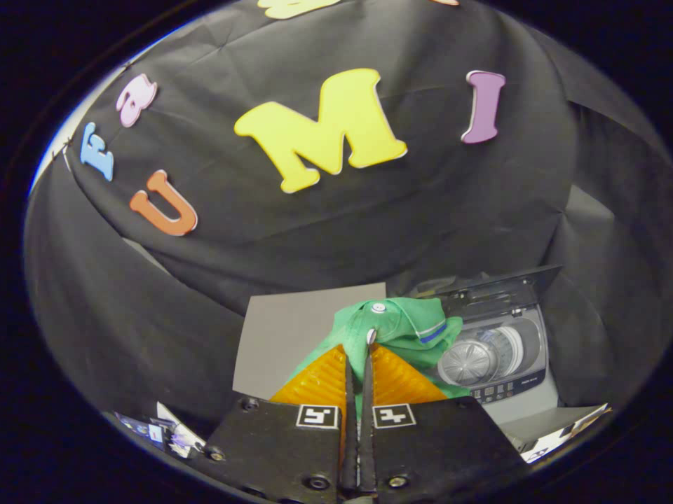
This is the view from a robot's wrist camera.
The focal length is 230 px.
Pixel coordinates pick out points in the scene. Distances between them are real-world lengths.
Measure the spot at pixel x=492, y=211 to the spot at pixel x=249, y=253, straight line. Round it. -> 40in
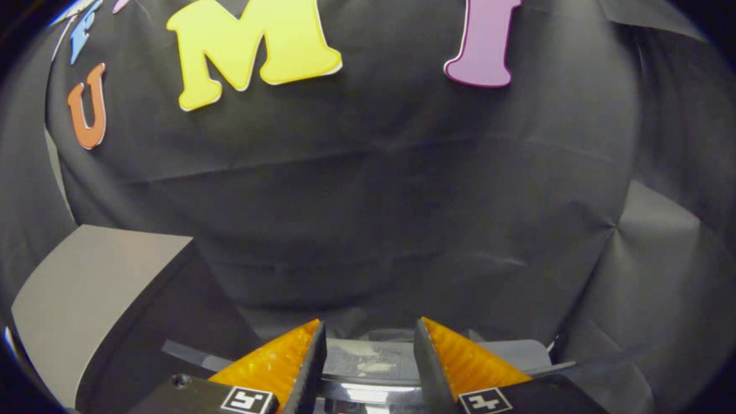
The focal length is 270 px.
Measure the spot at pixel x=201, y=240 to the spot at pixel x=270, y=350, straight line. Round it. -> 29in
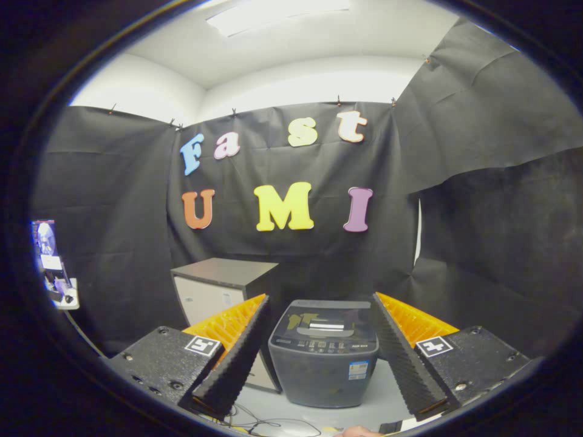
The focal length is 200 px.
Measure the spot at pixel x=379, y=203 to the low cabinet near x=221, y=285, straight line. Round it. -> 38in
